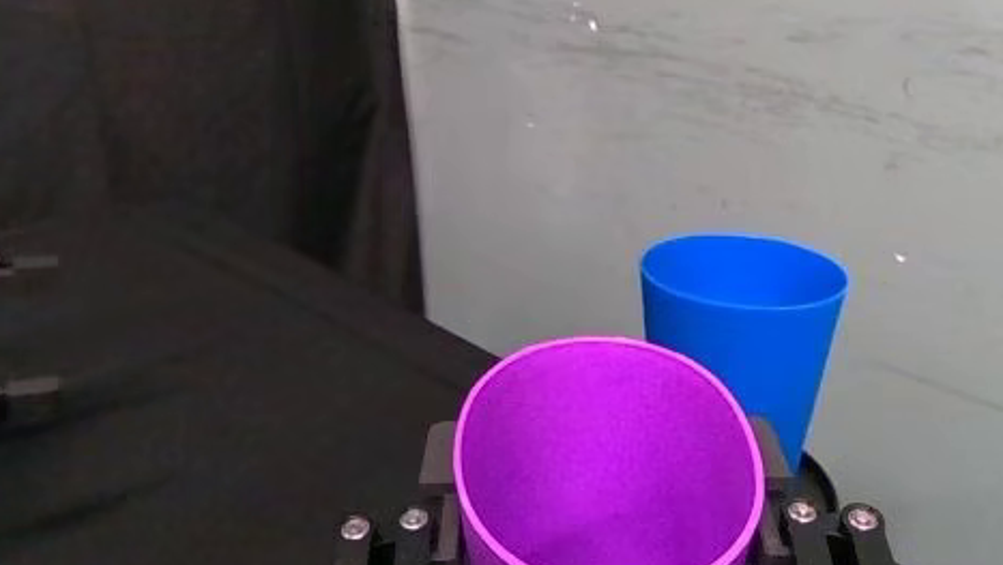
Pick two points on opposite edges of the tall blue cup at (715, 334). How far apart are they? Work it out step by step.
Actual size ~ 5.6 cm
Endpoints: (644, 316), (828, 365)
Apparent size = sqrt((828 - 644)**2 + (365 - 316)**2) = 190 px
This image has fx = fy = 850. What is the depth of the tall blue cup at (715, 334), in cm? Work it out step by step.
Distance from the camera = focal length * actual size / apparent size = 850 * 5.6 / 190 = 25.1 cm
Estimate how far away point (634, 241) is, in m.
0.827
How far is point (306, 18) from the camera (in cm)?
93.0
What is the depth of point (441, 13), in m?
0.977
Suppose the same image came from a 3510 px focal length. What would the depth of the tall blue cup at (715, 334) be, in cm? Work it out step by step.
Distance from the camera = focal length * actual size / apparent size = 3510 * 5.6 / 190 = 103.5 cm
